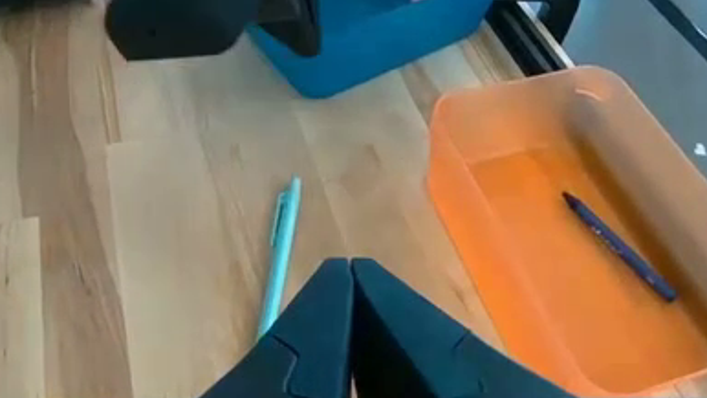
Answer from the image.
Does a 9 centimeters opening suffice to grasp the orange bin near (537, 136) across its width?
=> No
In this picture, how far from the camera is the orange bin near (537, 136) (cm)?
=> 40.8 centimeters
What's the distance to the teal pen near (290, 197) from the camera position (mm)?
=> 382 millimeters
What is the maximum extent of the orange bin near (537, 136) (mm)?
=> 205 millimeters
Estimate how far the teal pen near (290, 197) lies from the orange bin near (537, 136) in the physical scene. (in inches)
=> 6.9 inches
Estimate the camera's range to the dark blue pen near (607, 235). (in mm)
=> 371 millimeters
